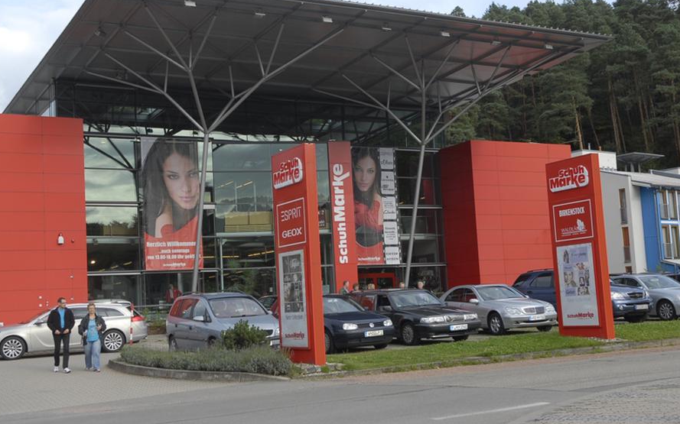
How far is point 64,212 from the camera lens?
3261 cm

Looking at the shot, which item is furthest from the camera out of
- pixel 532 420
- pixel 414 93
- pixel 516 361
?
pixel 414 93

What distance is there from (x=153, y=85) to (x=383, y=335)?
18.8 meters

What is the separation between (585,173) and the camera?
18.9 m

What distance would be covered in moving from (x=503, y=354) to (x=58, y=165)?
22.5 m

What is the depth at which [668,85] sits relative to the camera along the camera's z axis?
70.5m

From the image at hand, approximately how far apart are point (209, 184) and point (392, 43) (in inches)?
413

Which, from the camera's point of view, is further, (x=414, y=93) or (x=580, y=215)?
(x=414, y=93)

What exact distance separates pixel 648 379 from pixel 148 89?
28.0 metres

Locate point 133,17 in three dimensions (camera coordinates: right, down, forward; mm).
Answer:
(-7762, -7330, 30547)

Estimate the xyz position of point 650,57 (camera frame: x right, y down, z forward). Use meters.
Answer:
(26.99, -13.43, 70.83)

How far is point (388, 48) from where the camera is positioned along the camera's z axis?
1429 inches

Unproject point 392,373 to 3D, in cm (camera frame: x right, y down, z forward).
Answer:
(97, 302, 1521)

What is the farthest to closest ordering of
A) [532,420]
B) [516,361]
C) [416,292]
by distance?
[416,292]
[516,361]
[532,420]

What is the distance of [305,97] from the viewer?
1707 inches

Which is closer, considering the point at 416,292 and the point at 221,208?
the point at 416,292

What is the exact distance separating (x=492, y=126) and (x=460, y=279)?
128 ft

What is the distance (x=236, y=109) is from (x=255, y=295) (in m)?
9.90

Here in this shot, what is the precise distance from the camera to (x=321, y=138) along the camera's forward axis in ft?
143

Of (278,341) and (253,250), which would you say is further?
(253,250)

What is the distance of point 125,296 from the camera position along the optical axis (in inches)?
1374

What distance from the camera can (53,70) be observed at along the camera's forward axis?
35930 mm

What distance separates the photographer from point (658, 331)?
1951 centimetres
